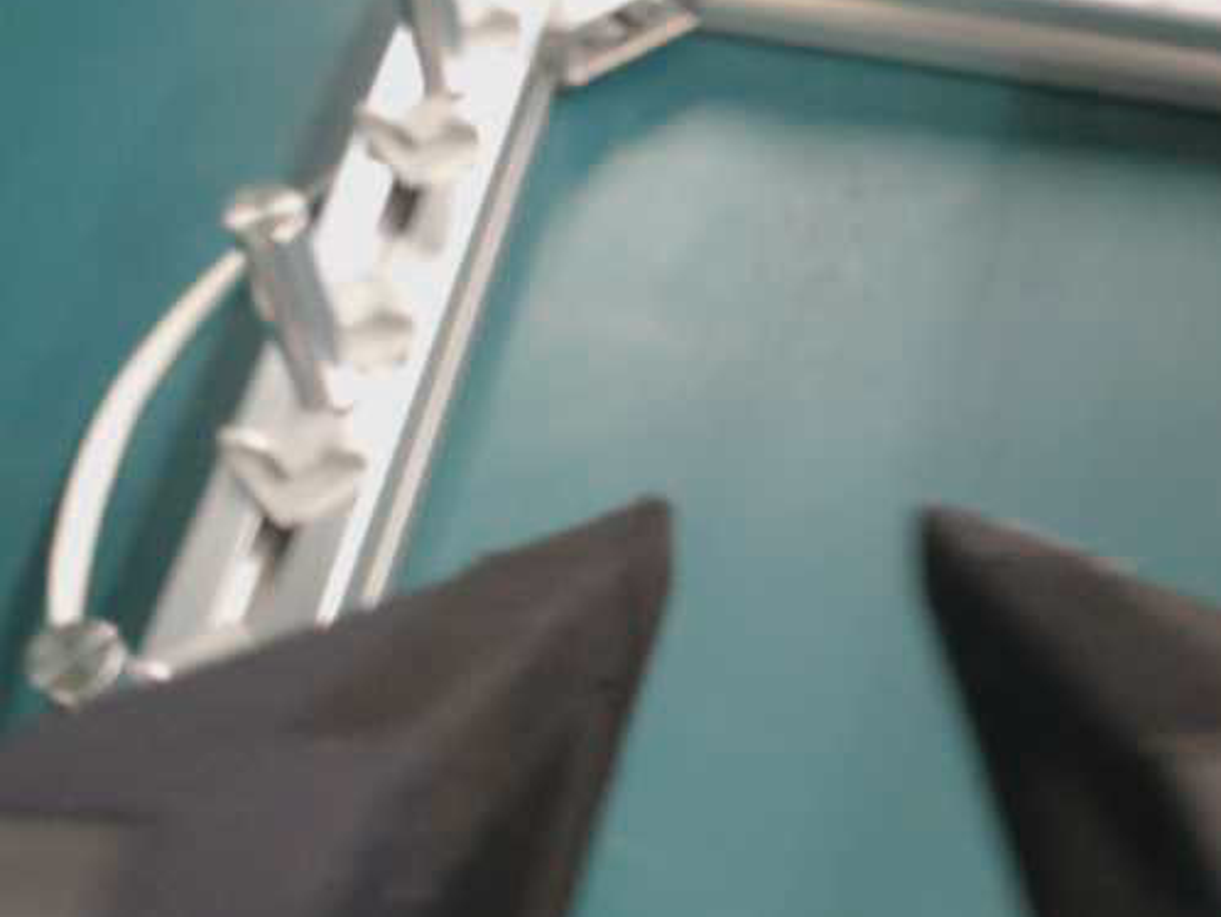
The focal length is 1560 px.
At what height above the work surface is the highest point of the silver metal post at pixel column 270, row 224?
82 millimetres
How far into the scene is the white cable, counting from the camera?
308 millimetres
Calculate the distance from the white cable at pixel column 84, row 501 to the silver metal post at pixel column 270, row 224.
90 millimetres
